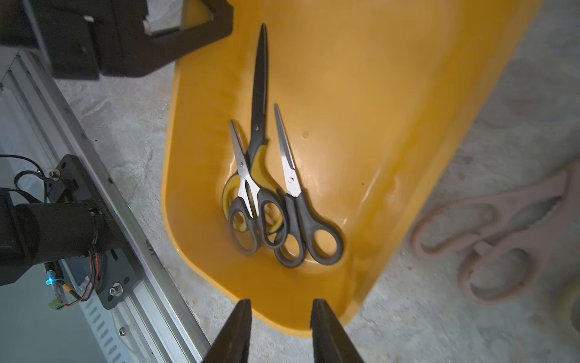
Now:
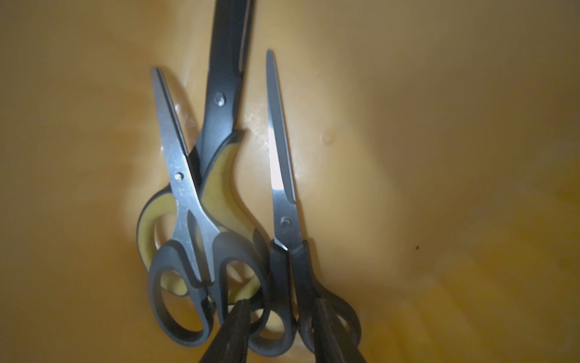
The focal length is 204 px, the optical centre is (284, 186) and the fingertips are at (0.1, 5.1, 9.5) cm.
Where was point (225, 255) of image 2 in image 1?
[263, 199]
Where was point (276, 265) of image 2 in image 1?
[291, 205]
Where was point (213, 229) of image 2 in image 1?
[256, 187]
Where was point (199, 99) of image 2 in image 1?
[248, 130]
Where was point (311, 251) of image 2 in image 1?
[306, 195]
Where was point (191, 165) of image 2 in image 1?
[246, 159]
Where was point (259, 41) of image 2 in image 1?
[270, 101]
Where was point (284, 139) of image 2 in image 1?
[287, 136]
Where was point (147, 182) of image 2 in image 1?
[226, 173]
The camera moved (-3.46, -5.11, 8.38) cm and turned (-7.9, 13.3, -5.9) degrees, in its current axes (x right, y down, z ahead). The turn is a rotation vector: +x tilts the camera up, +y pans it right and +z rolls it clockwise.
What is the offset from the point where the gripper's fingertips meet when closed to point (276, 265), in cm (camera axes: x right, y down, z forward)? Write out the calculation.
Same point in image 1: (291, 205)
Lens distortion: small
Corrected for the turn = (291, 205) rotated by (7.9, -13.3, 5.9) degrees = (243, 175)
Parallax in y = 175 - 265 = -90 px
Pixels from centre = 175 - 186 = -11 px
Depth = (focal length · move down - pixels from centre · move ahead) / parallax = (204 · (-5.11) - (-11) · 8.38) / (-90) = (-1042.44 - (-92.18)) / (-90) = -950.26 / (-90) = 10.6 cm
Right of the camera ≈ -0.4 cm
Down from the camera ≈ 3.8 cm
Offset = (right, down, depth) - fingertips = (-0.4, 3.8, 10.6) - (0.1, 5.1, 9.5) = (-0.5, -1.3, 1.1) cm
Is that point where the fingertips would close? maybe
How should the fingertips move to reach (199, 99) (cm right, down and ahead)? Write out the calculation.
Same point in image 1: (248, 130)
Lens distortion: small, but non-square pixels can throw off triangulation
Depth ≈ 10.2 cm
Right of the camera ≈ -4.3 cm
Down from the camera ≈ -4.1 cm
Offset = (right, down, depth) - fingertips = (-4.3, -4.1, 10.2) - (0.1, 5.1, 9.5) = (-4.4, -9.2, 0.7) cm
Is that point where the fingertips would close? no
